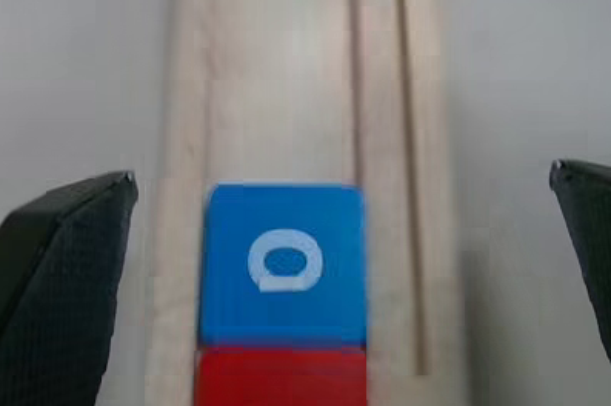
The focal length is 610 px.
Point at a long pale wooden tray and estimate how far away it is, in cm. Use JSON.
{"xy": [308, 77], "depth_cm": 14.4}
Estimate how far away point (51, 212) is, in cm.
7.5
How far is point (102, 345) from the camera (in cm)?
8.6
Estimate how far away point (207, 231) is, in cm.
12.1
